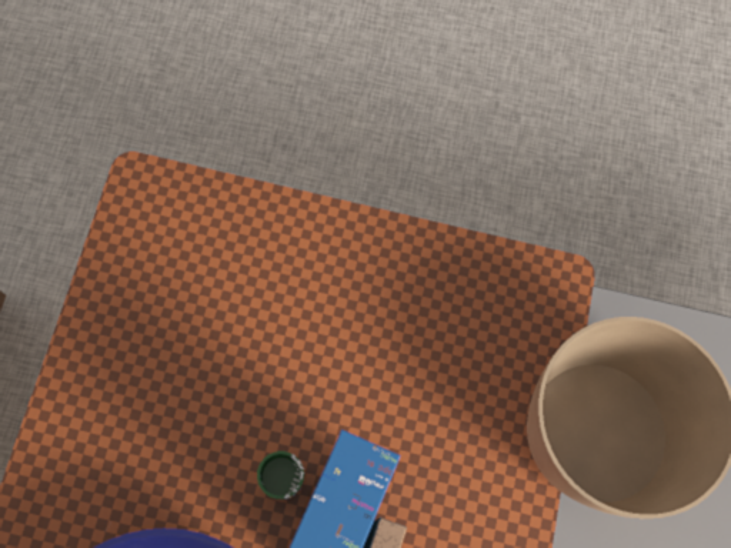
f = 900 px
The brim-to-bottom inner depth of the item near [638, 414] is 9.3 centimeters.
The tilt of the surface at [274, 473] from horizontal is 1°.
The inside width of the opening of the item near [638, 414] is 13.3 centimeters.
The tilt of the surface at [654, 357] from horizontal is 81°.
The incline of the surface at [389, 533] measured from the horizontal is 0°.
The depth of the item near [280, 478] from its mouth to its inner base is 2.3 centimeters.
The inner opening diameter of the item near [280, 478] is 3.0 centimeters.
